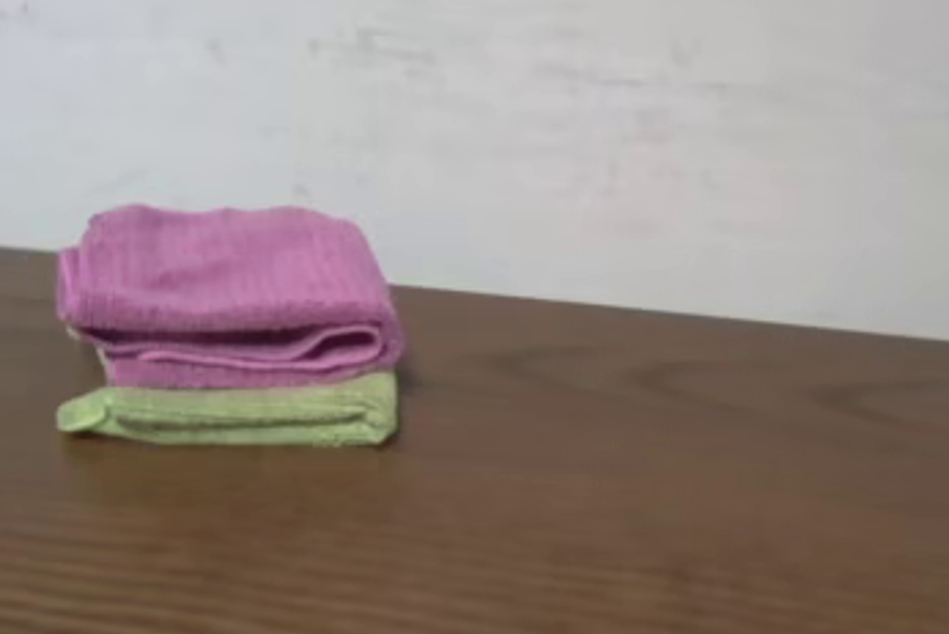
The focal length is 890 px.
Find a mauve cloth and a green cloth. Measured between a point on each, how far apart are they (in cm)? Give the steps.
Mauve cloth: pixel (215, 300), depth ≈ 41.9 cm
Green cloth: pixel (330, 413), depth ≈ 42.9 cm
Gap in the image plane ≈ 7.4 cm
Depth gap = 42.9 - 41.9 = 1.0 cm
Distance = sqrt(gap in the image plane^2 + depth gap^2) = sqrt(7.4^2 + 1.0^2) = 7.5 cm
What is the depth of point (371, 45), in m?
0.550
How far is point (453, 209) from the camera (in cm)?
60.2
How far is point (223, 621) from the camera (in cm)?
33.6
